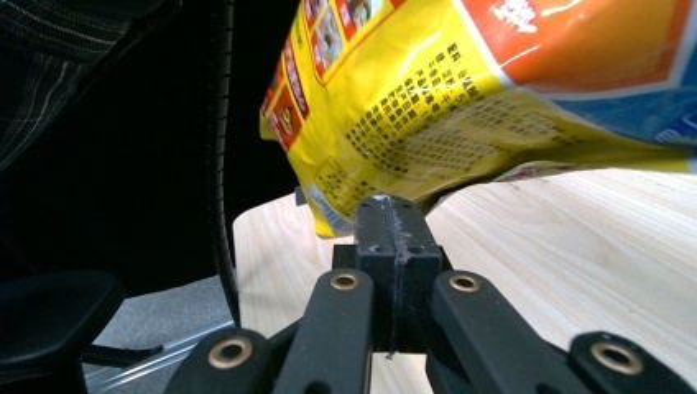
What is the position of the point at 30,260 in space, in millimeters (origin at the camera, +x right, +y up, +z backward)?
(-779, -156, -870)

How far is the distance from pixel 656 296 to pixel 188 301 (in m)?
1.377

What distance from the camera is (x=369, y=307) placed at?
0.064 metres

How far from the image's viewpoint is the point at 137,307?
1342 mm

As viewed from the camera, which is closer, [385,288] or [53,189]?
[385,288]

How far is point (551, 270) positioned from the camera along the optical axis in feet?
0.773

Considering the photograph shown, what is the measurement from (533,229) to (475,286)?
0.237 meters

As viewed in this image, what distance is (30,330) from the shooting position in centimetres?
24.0

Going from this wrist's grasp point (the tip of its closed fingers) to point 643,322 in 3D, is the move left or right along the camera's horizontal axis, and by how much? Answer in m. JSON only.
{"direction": "right", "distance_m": 0.150}

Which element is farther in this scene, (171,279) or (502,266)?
(171,279)

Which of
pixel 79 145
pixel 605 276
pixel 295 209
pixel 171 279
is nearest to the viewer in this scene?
pixel 605 276

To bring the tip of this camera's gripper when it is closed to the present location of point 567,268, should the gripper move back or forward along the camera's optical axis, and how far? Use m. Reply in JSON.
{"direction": "forward", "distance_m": 0.122}

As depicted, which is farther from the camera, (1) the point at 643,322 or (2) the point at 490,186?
(2) the point at 490,186

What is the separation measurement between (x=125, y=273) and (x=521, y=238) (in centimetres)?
107.8

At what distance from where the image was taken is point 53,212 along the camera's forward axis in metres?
0.826

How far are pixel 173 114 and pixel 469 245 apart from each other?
29.16 inches

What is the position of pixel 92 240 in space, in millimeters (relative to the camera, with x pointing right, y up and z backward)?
(-654, -112, -909)

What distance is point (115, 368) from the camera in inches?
43.03

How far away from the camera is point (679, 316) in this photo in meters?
0.190

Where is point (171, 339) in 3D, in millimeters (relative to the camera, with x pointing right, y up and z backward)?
(-576, -466, -1161)

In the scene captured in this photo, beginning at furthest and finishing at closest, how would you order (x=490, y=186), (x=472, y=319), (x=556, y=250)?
1. (x=490, y=186)
2. (x=556, y=250)
3. (x=472, y=319)

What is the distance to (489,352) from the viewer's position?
0.053 m

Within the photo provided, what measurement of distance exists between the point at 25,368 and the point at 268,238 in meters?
0.192

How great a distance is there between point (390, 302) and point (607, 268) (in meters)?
0.215

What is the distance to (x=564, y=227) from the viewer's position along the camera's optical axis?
0.878ft

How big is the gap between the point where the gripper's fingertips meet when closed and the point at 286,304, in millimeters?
181

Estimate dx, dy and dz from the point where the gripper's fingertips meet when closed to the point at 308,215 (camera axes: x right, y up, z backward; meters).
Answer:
(-0.050, -0.013, -0.259)
